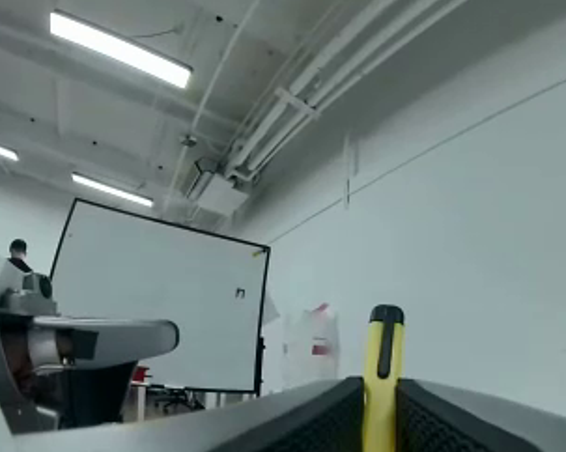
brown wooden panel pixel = not in view
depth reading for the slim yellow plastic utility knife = 89 mm
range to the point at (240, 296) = 1659 mm
